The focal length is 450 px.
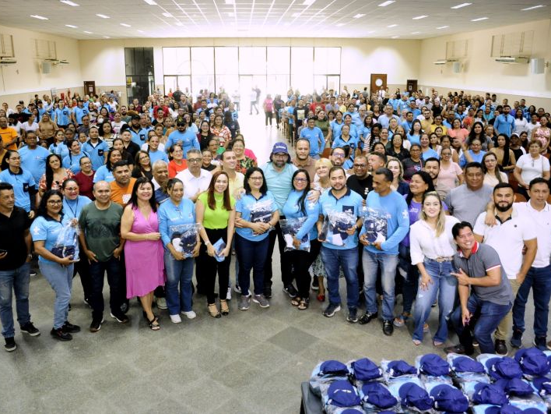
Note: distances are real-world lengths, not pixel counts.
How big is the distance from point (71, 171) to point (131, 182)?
6.93 feet

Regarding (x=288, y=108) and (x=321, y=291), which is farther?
(x=288, y=108)

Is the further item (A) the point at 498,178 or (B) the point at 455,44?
(B) the point at 455,44

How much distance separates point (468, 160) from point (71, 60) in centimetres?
2547

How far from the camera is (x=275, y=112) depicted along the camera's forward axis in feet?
72.6

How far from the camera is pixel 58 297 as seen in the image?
4.44 meters

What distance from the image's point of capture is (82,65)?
27.8 meters

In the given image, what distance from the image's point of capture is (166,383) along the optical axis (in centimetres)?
383

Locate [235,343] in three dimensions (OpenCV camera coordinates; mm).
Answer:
(-398, 1354, 4445)

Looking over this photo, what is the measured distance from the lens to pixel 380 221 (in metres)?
4.38

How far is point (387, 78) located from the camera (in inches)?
1148

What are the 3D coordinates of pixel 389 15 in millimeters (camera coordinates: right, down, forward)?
(4163, -6988, 16328)

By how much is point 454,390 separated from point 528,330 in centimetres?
243

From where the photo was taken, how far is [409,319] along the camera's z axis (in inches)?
193

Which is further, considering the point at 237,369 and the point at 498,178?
the point at 498,178

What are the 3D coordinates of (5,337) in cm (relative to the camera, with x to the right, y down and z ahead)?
(-260, 125, 430)

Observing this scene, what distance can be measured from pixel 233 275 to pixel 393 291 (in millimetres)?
2430

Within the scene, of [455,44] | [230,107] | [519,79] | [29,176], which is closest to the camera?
[29,176]

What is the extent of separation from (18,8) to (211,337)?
46.5ft

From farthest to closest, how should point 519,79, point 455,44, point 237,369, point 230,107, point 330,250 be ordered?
point 455,44 > point 519,79 > point 230,107 > point 330,250 > point 237,369

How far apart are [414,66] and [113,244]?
93.8 ft

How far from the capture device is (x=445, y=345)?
4391 mm

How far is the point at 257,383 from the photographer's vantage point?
3830 mm
